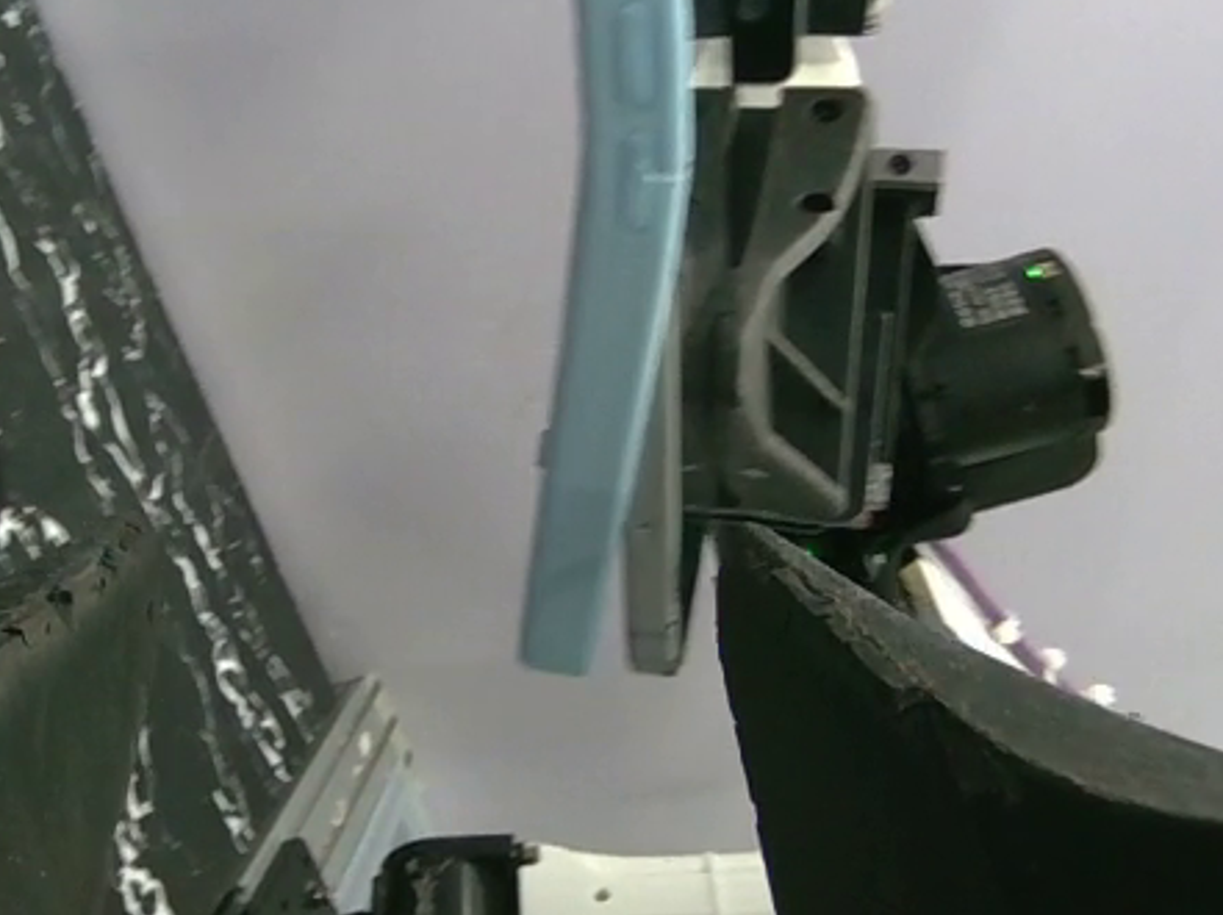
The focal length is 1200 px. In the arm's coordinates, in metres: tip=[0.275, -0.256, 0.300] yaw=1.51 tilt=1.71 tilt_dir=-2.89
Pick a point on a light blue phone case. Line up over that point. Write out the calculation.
Light blue phone case: pixel (583, 525)
Spot straight below the gripper: left of the picture
Error right in the picture: about 0.013 m
Error up in the picture: about 0.010 m
Picture right, in the arm's axes = (cos(yaw), sin(yaw)) = (cos(1.51), sin(1.51)) = (0.061, 0.998)
Picture up, in the arm's axes = (-sin(yaw), cos(yaw)) = (-0.998, 0.061)
Move = error right * picture right + error up * picture up = 0.013 * (0.061, 0.998) + 0.010 * (-0.998, 0.061) = (-0.009, 0.014) m
Target = tip + move = (0.275, -0.256) + (-0.009, 0.014) = (0.266, -0.242) m
Distance to move = sqrt((-0.009)^2 + 0.014^2) = 0.017 m
Lined up before moving (within 0.02 m)? 0.017 < 0.02, so yes
